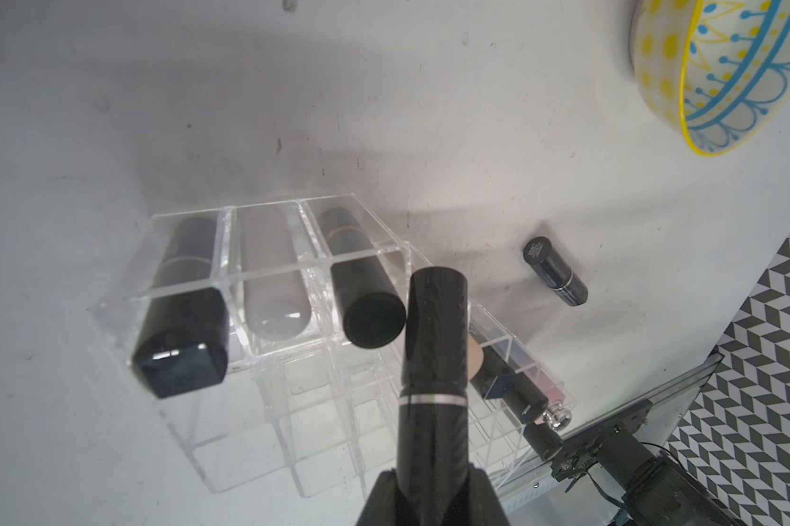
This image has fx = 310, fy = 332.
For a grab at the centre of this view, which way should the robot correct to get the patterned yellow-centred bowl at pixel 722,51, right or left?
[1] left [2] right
2

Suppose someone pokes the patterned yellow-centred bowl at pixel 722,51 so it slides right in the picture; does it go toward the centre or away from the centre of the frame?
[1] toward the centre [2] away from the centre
2

